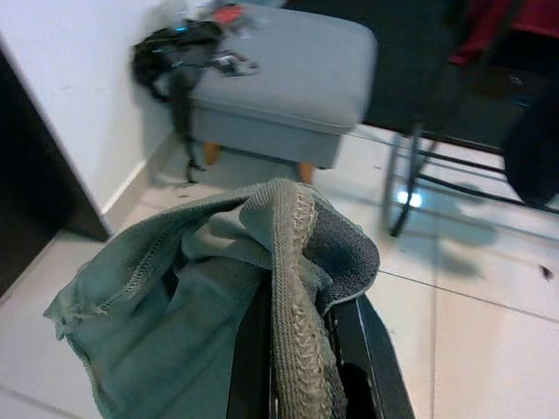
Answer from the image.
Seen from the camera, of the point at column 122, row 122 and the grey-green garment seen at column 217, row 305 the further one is the point at column 122, row 122.
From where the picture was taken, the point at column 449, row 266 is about 0.94 metres away.
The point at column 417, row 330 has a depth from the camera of 0.83 metres.
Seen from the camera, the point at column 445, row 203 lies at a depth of 1.08 metres.
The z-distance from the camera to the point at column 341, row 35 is 0.98 metres.
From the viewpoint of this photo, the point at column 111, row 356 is 0.14 metres away.
